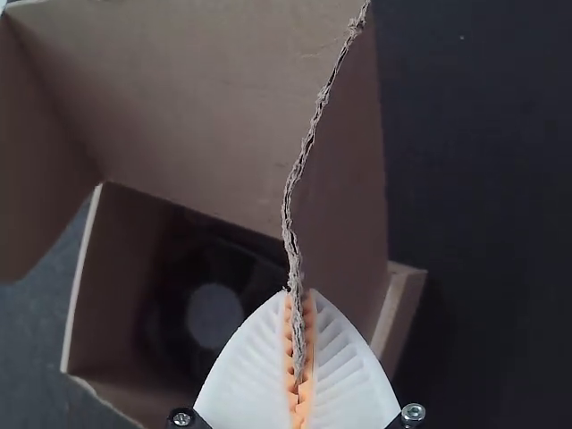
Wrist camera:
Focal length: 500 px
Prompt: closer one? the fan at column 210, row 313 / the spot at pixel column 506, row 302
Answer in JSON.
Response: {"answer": "spot at pixel column 506, row 302"}

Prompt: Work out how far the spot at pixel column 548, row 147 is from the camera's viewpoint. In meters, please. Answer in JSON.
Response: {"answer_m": 0.254}

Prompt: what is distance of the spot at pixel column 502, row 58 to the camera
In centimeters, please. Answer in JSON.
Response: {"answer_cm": 26.9}

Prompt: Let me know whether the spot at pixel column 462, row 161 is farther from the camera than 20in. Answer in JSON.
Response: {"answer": false}

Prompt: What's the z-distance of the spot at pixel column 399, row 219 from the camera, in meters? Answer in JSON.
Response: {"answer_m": 0.285}

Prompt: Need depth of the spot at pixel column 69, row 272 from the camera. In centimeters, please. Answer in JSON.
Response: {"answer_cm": 38.2}

